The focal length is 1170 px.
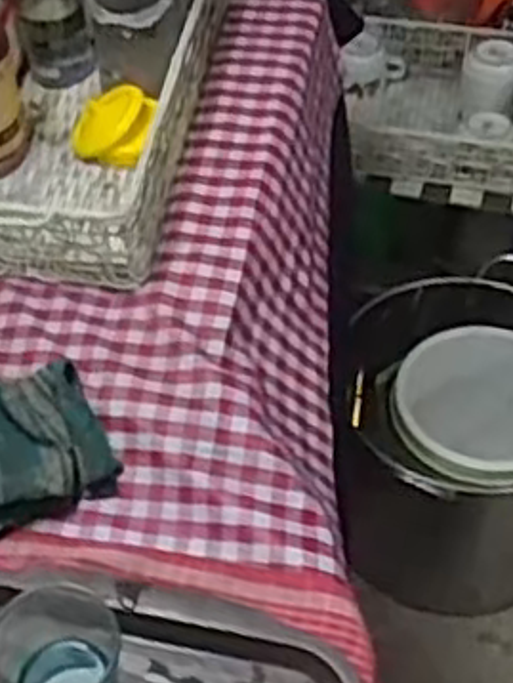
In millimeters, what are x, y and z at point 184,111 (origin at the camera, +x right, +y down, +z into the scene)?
(-66, -208, 1049)

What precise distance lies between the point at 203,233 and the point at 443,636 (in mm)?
828

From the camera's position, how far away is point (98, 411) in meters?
0.878

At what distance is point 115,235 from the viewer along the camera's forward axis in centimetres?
89.7

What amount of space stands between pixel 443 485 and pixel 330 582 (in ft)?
1.998

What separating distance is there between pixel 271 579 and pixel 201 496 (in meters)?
0.080

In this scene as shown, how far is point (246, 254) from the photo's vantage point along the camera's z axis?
38.26 inches

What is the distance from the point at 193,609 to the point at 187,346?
8.30 inches

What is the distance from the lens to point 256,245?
0.993 m

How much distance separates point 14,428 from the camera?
843 millimetres

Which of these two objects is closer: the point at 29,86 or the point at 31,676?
the point at 31,676

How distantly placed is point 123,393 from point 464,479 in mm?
642

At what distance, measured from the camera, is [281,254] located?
1031 millimetres

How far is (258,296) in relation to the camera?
981 mm

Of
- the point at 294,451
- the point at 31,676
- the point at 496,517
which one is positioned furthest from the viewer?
the point at 496,517

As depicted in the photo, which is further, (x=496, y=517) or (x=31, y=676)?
(x=496, y=517)

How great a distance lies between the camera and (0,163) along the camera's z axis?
3.345 ft

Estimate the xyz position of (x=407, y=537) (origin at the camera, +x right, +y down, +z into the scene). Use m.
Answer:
(0.216, 0.283, 1.751)

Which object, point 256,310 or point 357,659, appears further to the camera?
point 256,310

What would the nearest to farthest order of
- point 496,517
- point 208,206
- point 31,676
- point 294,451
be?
point 31,676 < point 294,451 < point 208,206 < point 496,517

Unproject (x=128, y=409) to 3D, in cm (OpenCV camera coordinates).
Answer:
(-9.5, 5.0, 86.7)

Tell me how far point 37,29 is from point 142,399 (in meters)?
0.410

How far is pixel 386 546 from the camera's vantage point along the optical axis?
1748mm
